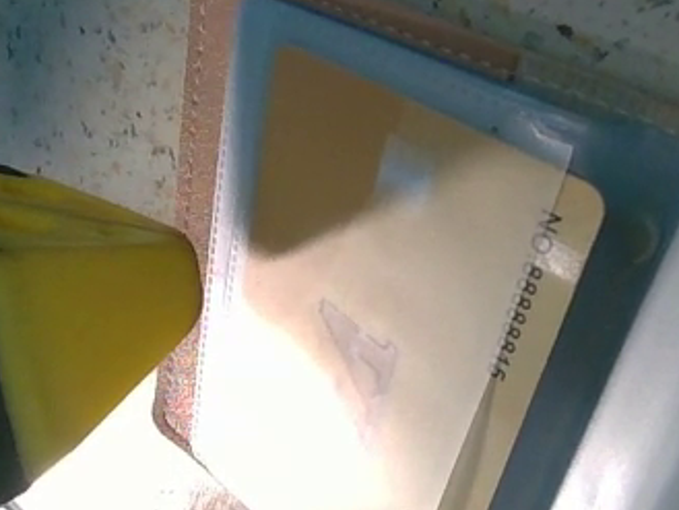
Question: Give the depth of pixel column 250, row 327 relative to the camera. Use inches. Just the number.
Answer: 5.7

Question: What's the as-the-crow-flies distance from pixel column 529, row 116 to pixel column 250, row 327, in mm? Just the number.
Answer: 65

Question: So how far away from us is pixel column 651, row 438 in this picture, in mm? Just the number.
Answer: 101

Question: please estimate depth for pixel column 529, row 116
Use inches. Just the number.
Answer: 4.0

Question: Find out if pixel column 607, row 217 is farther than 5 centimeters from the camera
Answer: Yes

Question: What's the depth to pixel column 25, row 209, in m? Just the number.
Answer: 0.121

